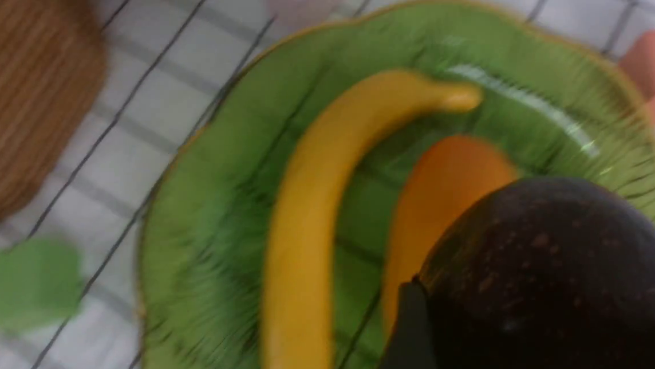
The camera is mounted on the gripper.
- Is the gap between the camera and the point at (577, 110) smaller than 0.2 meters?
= no
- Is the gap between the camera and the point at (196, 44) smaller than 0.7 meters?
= yes
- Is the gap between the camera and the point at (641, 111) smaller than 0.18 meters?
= no
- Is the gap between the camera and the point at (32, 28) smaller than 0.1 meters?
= no
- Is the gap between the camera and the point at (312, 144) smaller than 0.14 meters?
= no
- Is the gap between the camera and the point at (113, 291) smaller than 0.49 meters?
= yes
